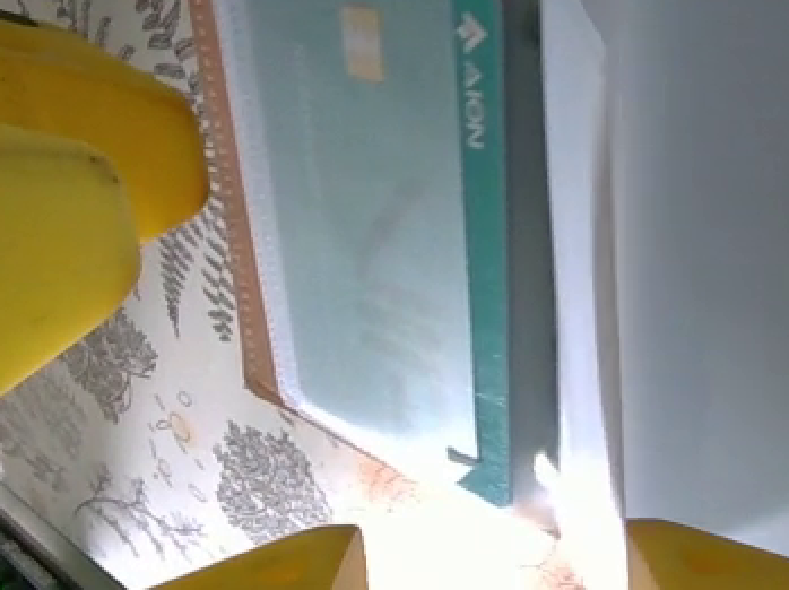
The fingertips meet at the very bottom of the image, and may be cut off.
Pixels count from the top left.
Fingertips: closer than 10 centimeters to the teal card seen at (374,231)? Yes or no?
Yes.

